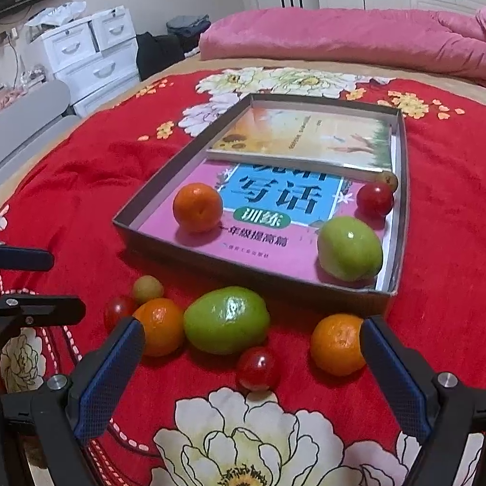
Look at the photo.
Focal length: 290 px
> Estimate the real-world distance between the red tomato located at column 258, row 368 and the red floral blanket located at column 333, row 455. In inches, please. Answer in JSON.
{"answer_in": 2.7}
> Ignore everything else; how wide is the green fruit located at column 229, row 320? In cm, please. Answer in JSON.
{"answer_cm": 5.2}
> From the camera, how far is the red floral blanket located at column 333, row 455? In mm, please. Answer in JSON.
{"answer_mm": 123}
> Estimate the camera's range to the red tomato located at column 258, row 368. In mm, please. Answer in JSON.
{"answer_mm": 158}
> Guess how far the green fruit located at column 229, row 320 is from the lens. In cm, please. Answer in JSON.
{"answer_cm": 16.8}
